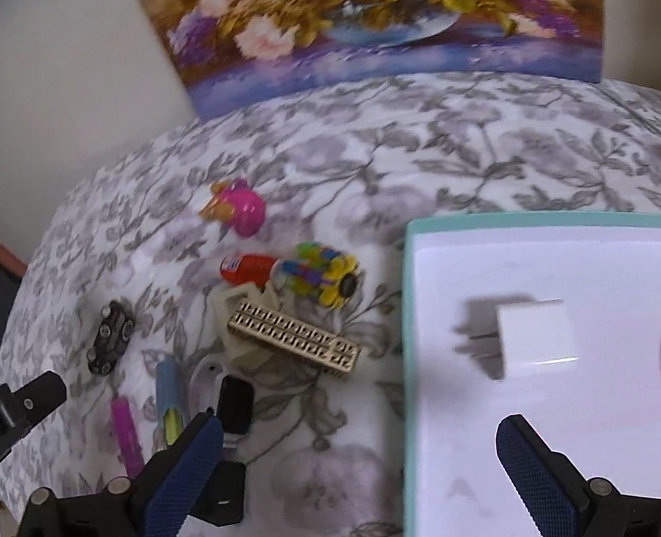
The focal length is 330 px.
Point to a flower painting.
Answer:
(377, 11)

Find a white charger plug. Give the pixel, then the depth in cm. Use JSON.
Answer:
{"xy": [534, 339], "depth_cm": 14.3}

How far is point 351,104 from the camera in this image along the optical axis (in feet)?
1.17

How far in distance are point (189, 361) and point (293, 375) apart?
93mm

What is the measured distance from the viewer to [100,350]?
24.2 cm

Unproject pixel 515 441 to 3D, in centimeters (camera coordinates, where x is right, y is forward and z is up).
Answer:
(5.8, 8.1, -5.3)

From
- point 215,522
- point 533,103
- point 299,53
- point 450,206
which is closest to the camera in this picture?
point 215,522

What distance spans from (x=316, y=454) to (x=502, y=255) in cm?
17.6

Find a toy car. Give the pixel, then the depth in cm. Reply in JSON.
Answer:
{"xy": [109, 336], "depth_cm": 25.1}

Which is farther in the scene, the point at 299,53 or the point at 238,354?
the point at 299,53

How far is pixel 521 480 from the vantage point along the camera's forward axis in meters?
0.07

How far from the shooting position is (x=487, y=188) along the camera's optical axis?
0.770ft

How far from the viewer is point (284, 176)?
0.31 metres

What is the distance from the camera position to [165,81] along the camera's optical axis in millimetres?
457

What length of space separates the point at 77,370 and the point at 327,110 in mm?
414

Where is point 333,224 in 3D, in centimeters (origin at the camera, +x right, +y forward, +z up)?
(0.2, 26.1, 3.5)

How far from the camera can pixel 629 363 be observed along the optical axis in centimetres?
13.5

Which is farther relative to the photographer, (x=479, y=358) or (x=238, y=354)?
(x=238, y=354)

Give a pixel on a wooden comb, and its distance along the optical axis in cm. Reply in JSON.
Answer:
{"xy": [294, 339], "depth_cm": 18.9}

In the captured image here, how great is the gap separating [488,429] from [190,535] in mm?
216

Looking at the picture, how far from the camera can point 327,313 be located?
0.22 m

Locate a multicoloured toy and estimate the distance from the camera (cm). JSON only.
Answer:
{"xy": [318, 272], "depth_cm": 20.1}
